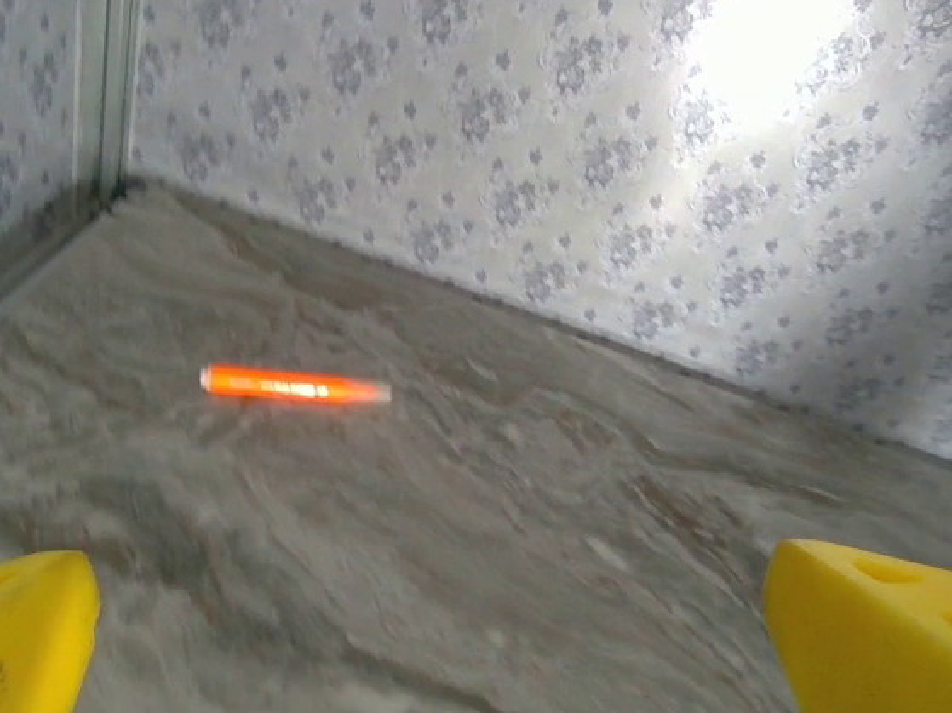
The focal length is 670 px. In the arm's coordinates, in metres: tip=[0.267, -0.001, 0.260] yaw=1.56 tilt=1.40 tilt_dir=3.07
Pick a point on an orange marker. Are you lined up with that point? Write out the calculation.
Orange marker: pixel (293, 385)
Going straight down, the gripper lands: below the picture
Error right in the picture ≈ -0.012 m
Error up in the picture ≈ 0.297 m
Picture right, in the arm's axes = (cos(yaw), sin(yaw)) = (cos(1.56), sin(1.56)) = (0.011, 1.000)
Picture up, in the arm's axes = (-sin(yaw), cos(yaw)) = (-1.000, 0.011)
Move = error right × picture right + error up × picture up = -0.012 × (0.011, 1.000) + 0.297 × (-1.000, 0.011) = (-0.297, -0.009) m
Target = tip + move = (0.267, -0.001) + (-0.297, -0.009) = (-0.030, -0.010) m
Length of the move = √((-0.297)² + (-0.009)²) = 0.297 m
Lined up (within 0.02 m)? 0.297 ≥ 0.02, so no
